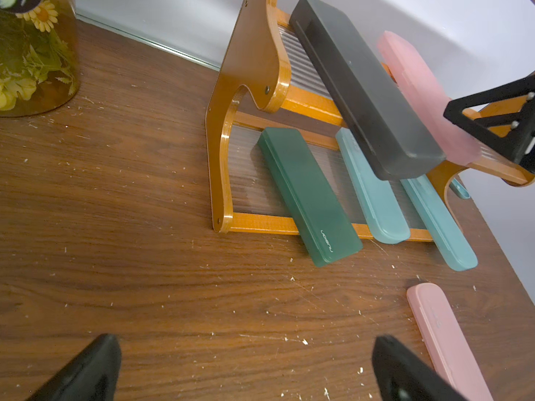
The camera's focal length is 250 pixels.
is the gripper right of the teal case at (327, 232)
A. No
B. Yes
A
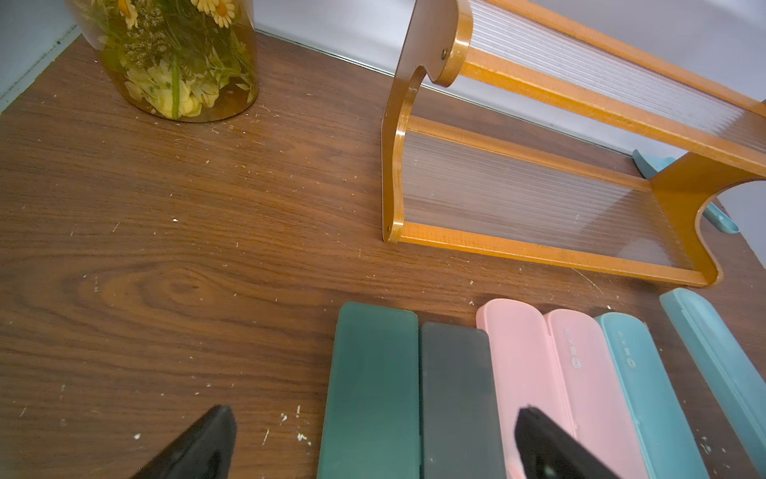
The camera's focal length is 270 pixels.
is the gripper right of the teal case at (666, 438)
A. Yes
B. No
B
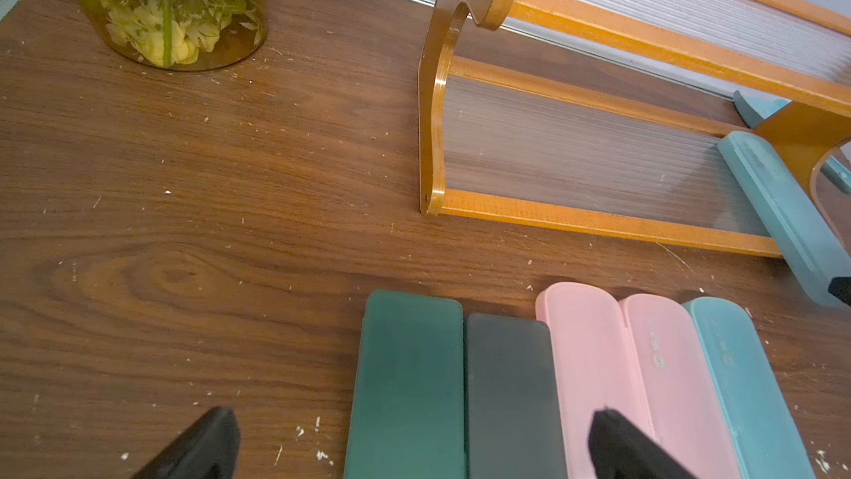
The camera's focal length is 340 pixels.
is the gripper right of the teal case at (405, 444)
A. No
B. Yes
B
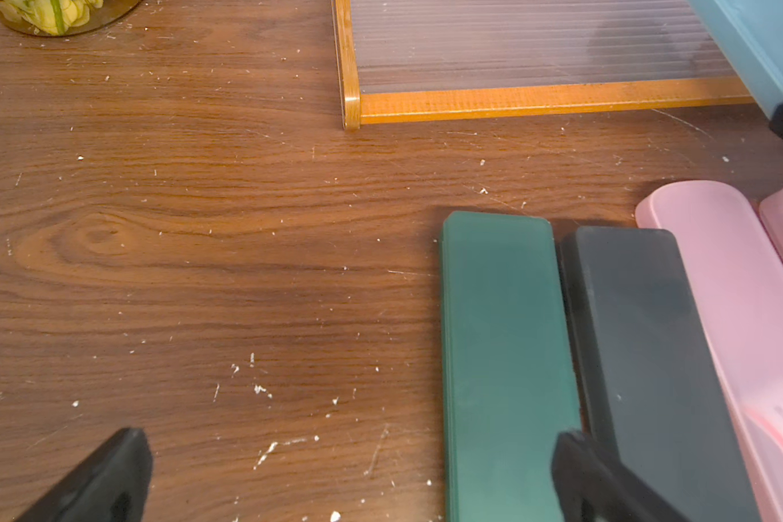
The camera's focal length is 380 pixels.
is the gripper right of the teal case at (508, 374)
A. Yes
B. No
B
